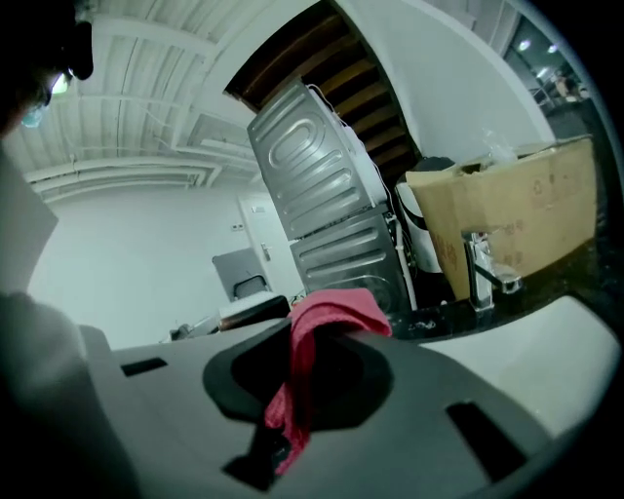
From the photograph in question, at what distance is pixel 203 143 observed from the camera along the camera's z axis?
4.068 ft

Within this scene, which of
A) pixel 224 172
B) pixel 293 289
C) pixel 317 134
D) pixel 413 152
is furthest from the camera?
pixel 293 289

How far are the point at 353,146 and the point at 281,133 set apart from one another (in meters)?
0.386

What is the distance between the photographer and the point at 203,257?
1.690 metres

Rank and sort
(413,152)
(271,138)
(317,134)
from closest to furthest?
(317,134)
(271,138)
(413,152)

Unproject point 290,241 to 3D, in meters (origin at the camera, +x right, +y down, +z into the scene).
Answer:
(-0.079, -0.040, 0.807)

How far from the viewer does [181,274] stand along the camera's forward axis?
1.435m

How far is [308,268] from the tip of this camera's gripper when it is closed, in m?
0.671

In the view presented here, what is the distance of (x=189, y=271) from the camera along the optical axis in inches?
59.58

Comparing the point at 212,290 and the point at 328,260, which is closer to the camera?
the point at 328,260

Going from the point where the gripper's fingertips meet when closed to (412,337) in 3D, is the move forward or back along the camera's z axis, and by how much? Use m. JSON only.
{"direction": "forward", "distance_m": 0.131}

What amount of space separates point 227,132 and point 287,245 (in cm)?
212.0

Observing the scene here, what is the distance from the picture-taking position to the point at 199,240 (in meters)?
1.708

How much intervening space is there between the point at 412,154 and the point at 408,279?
201.0 centimetres

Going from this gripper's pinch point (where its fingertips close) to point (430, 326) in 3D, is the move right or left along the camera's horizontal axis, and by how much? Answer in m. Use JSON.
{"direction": "right", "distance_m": 0.276}

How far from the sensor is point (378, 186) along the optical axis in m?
0.553

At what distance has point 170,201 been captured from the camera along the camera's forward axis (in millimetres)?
1504

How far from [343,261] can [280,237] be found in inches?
89.97

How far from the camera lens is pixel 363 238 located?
586mm

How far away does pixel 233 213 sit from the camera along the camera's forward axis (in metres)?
2.216

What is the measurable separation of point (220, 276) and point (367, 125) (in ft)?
7.964

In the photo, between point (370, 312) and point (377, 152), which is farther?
point (377, 152)

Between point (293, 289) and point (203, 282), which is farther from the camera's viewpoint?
point (293, 289)

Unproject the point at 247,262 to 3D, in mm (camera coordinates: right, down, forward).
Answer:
(-784, 196, 1946)

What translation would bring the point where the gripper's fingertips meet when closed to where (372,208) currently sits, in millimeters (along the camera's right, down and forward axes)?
(284, -216, 445)

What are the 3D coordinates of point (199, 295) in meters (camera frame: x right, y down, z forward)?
(-1.262, 0.571, 1.514)

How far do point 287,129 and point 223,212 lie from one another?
72.66 inches
